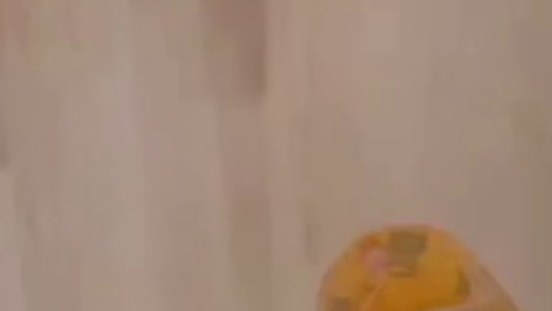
How far away from the viewer does the spot at pixel x=371, y=266 sit? A rough figure will do. -> Roughly 119 mm.
distance from camera to the spot at pixel x=522, y=190? A rough figure will do. -> I'd estimate 235 mm.
Determine the distance from the spot at pixel x=316, y=206 to the spot at pixel x=182, y=139. A rough figure will do. -> ~53 mm
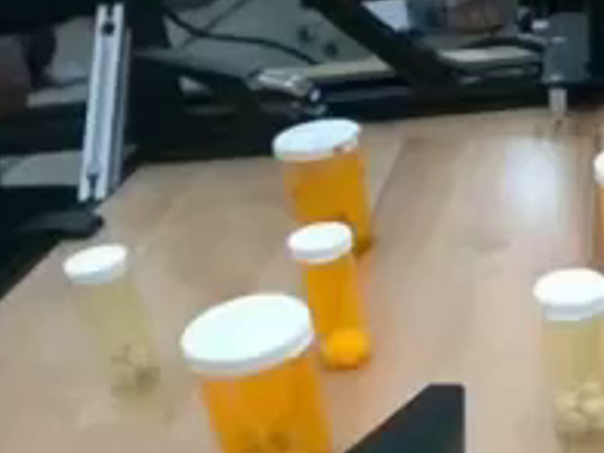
How far away from the viewer does the spot at pixel x=201, y=124 sit? A rough figure will do. -> Roughly 765 mm.
distance from camera to the spot at pixel x=35, y=220? A rough figure will do. -> I'd estimate 685 mm.
Determine the distance from the spot at pixel x=201, y=124 to the spot at pixel x=442, y=451. A rough figure will do. -> ~691 mm
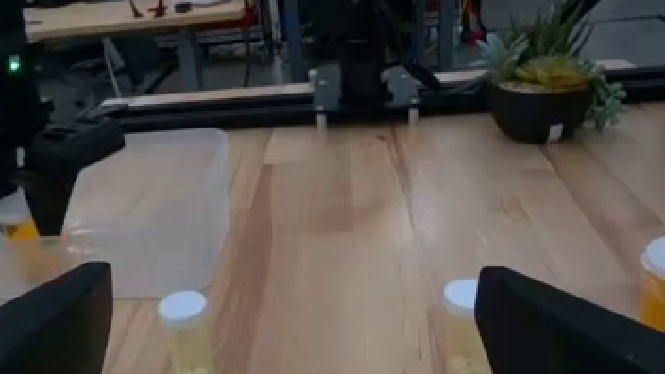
How far away from the viewer does the spot at pixel x=582, y=133 sit? A rough figure will do. -> Roughly 662 mm.
distance from camera to the spot at pixel x=85, y=367? A rough figure will do. -> I'd estimate 89 mm.
Determine the distance from the spot at pixel x=85, y=367 to the spot at pixel x=626, y=161. A rough figure will do. -> ~592 mm
